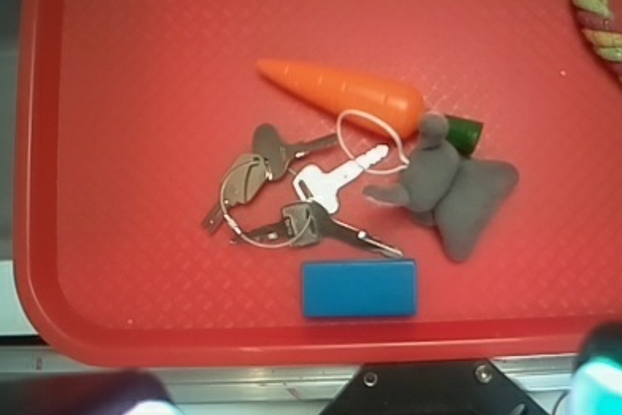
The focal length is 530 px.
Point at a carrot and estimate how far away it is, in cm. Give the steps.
Position in the image: (350, 94)
Edge pixels: (261, 74), (421, 118)
Span in the image = sqrt((421 - 261)^2 + (118 - 74)^2) = 166 px
Actual span: about 9.9 cm
Distance from the camera = focal length * actual span / span in the image = 530 * 9.9 / 166 = 31.6 cm
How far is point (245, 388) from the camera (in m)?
0.31
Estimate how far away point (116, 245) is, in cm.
30.6
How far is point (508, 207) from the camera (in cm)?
31.6
